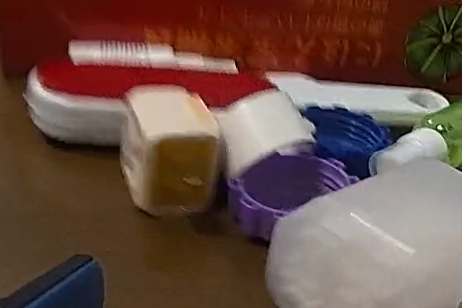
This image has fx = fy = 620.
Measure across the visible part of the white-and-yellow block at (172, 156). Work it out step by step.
Actual span ~ 5.7 cm
Opposite edges: (172, 87), (172, 215)
Span in the image = 215 - 87 = 128 px
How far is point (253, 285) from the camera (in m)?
0.227
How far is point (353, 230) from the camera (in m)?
0.195
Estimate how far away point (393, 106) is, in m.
0.351
